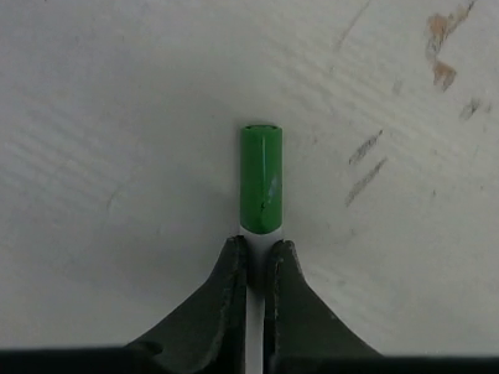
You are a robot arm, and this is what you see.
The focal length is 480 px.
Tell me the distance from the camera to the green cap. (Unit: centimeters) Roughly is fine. 14 cm
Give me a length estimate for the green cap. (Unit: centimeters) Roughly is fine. 3 cm
